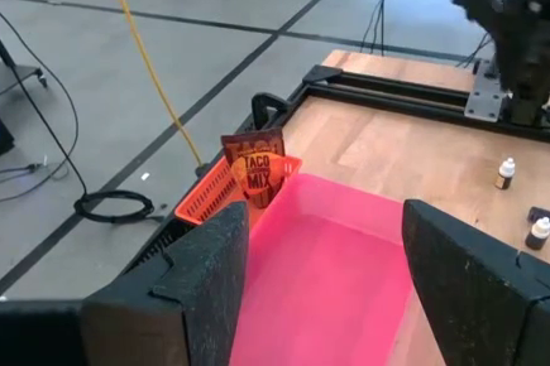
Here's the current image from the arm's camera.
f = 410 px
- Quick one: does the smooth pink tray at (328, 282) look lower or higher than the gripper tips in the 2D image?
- Lower.
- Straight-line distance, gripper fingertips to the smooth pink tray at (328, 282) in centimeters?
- ~40.3 centimeters.
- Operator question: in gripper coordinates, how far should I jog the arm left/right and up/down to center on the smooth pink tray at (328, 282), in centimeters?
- Right: 3.9 centimeters, then down: 26.4 centimeters.
